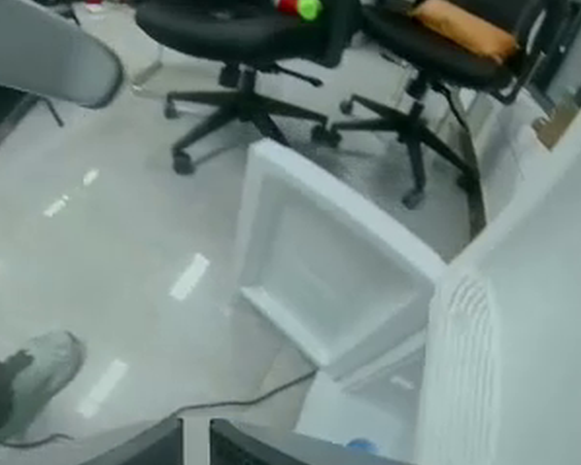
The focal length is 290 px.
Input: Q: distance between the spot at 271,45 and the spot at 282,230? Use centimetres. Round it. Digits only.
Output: 41
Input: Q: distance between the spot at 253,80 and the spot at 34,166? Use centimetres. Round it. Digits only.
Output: 80
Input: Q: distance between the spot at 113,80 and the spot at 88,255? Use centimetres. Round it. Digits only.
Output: 70
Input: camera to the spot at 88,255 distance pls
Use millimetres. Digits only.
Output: 618
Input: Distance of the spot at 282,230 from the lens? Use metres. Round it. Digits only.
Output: 0.48
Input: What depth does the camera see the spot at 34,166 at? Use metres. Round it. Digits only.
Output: 0.76
